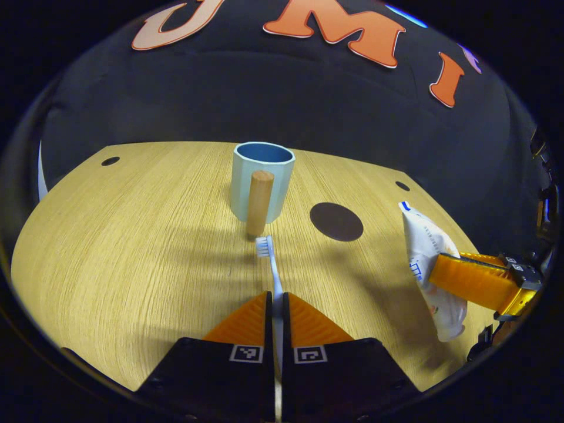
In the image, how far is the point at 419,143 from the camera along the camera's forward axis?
52.8 centimetres

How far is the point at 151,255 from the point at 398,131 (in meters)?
0.748

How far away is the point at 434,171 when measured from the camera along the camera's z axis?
23.95 inches

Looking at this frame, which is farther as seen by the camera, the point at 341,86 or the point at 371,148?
the point at 371,148

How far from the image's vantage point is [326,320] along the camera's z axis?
0.100 m

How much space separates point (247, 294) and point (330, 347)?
154 millimetres

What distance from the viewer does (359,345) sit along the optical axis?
0.065m

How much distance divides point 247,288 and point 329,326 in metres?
0.138

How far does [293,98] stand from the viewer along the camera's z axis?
432mm

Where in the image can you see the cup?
(261, 180)

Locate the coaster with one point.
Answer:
[336, 221]

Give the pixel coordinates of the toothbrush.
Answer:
[271,265]

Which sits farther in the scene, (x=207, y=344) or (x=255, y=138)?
(x=255, y=138)

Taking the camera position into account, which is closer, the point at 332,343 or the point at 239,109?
the point at 332,343

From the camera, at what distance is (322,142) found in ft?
1.785

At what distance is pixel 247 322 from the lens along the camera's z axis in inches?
3.88

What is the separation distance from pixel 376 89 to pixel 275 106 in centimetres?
32.8

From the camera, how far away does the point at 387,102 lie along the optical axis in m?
0.421

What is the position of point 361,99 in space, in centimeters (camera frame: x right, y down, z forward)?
(24.4, -38.9, 44.2)

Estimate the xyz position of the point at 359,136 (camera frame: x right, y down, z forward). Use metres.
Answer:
(0.255, -0.279, 0.531)
